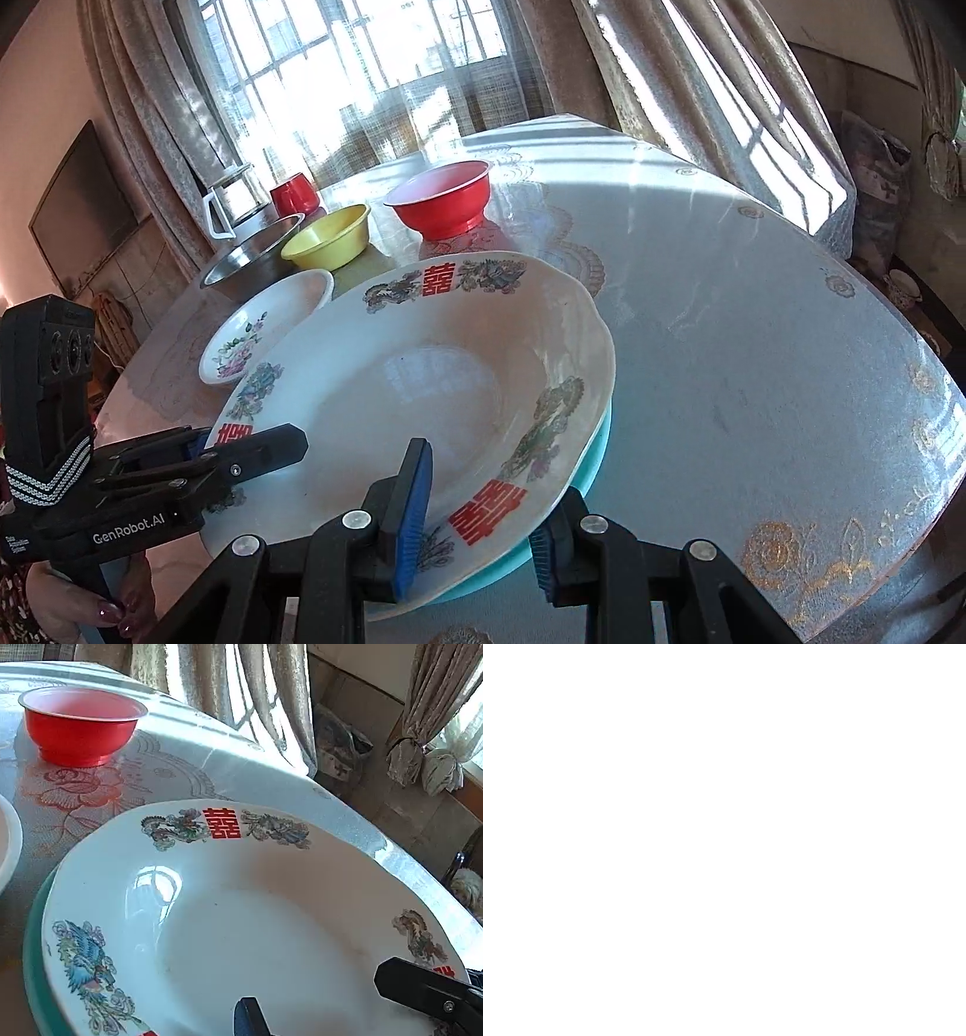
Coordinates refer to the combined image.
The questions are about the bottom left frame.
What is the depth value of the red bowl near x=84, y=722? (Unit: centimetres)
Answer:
Close to 24.6 centimetres.
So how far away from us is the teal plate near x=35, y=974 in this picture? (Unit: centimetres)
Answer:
Looks like 11.0 centimetres.
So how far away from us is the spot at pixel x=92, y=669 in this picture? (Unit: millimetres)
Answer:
It's roughly 707 millimetres from the lens.
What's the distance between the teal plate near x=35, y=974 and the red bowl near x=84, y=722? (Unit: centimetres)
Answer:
About 20.1 centimetres.
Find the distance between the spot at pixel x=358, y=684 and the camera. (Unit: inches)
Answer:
Its depth is about 81.1 inches.
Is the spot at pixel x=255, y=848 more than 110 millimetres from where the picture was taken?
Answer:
yes
